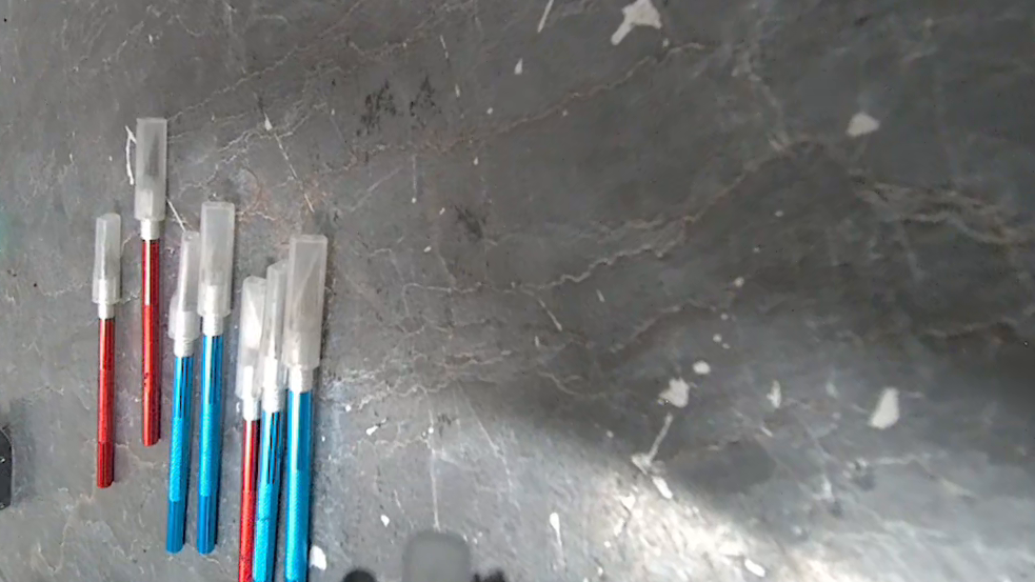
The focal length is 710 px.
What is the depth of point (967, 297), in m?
0.111
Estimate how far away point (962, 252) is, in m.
0.111
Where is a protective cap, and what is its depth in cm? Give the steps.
Position in the image: (219, 217)
Edge pixels: (215, 335), (218, 201)
Span in pixels = sqrt((218 - 215)**2 + (335 - 201)**2) = 134 px
Actual span ~ 4.7 cm
Depth = focal length * actual span / span in pixels = 710 * 4.7 / 134 = 24.9 cm
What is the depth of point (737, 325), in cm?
13.7
